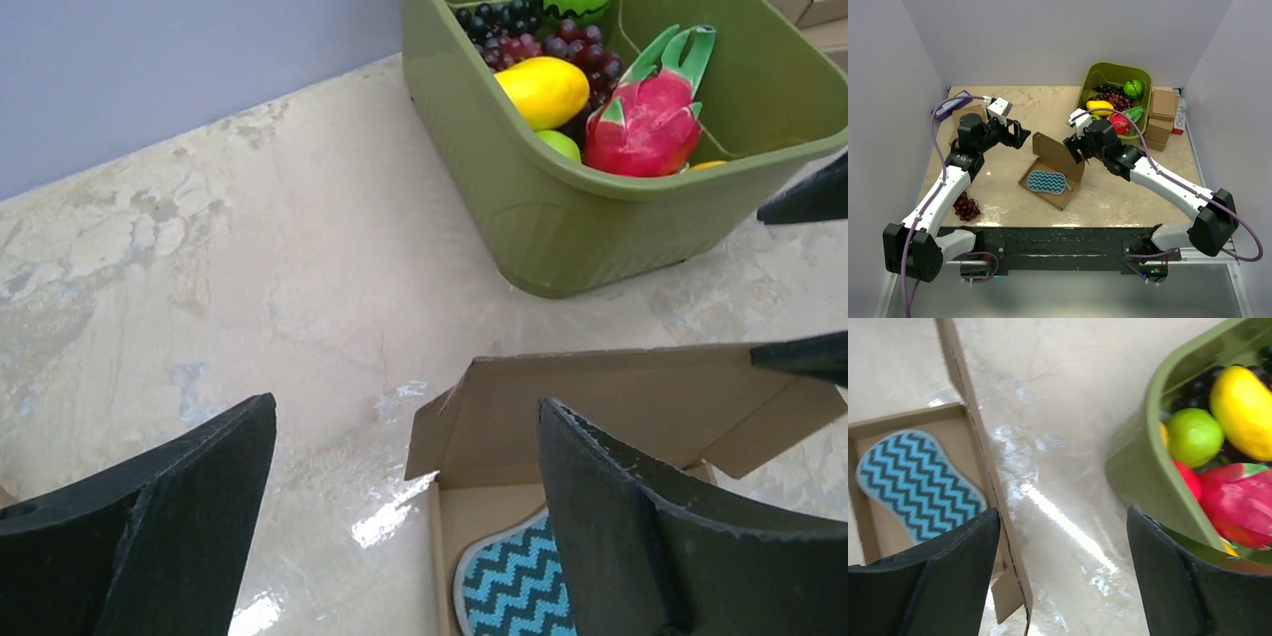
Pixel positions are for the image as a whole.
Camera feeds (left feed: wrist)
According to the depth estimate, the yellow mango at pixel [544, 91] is 42.7 cm from the camera.
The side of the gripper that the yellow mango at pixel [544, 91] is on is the right.
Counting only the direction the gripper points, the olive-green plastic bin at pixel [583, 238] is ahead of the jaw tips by 20.6 cm.
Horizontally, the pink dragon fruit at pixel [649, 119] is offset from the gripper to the right.
